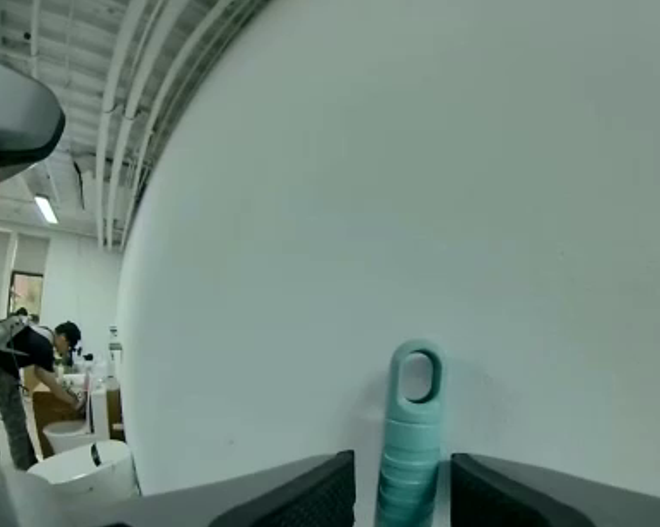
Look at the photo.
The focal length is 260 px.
**What's the camera depth reading for the point at (234, 404)? Tell me briefly.**
About 20.8 centimetres from the camera.

**camera to the point at (530, 103) distance pls
Tell me briefly.**
Approximately 9.7 centimetres.

**Give an estimate of the distance between the white wall near (566, 193) and the point at (282, 254). Answer in a sentence.**
I get 17.8 centimetres.

